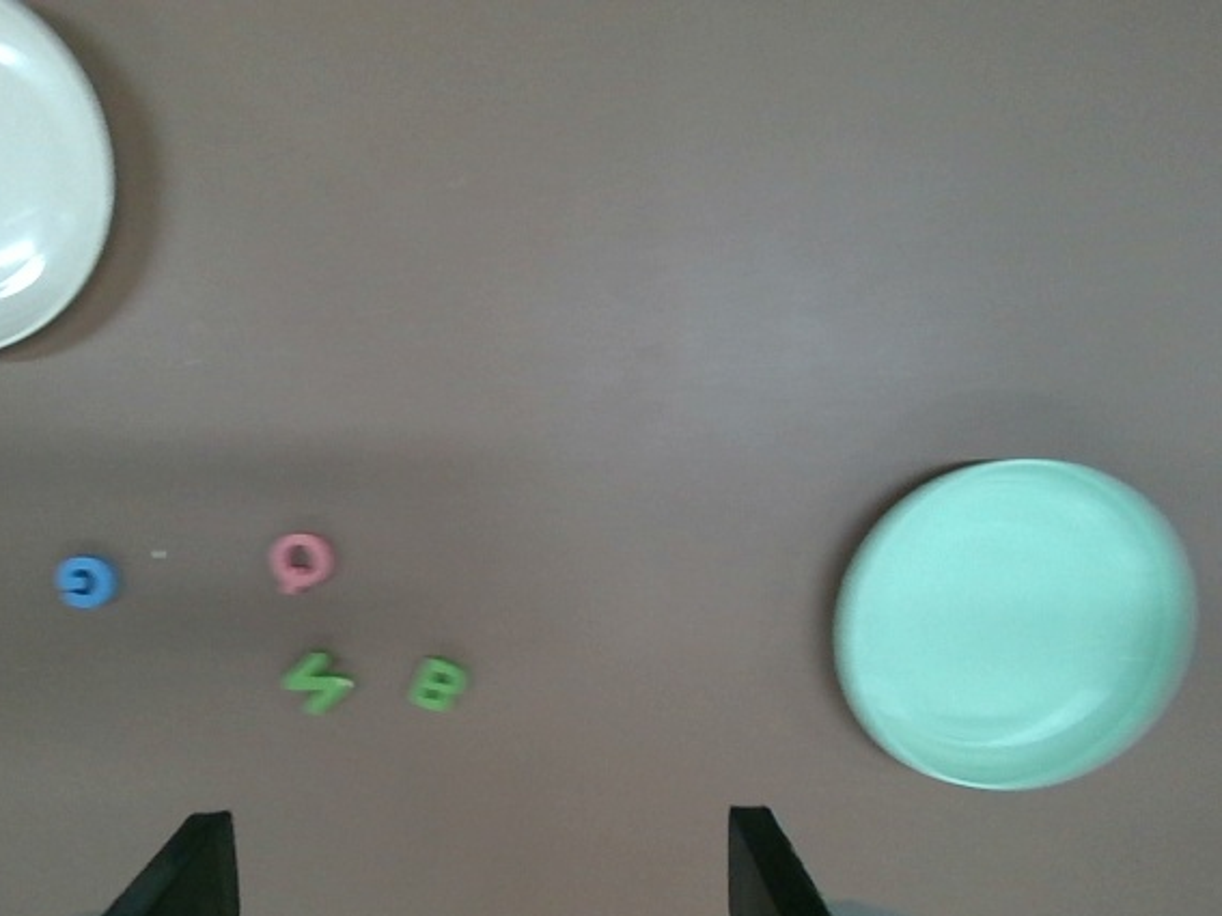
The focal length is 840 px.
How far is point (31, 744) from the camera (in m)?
0.518
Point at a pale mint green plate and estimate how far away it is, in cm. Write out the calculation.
Position in the image: (1014, 626)
Edge pixels: (1014, 460), (1014, 787)
Span in the image = 787 − 460 = 327 px
Actual span ≈ 19.7 cm
Depth = focal length × actual span ÷ span in the image = 840 × 19.7 ÷ 327 = 50.6 cm
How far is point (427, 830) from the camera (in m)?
0.526
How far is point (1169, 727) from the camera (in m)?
0.512
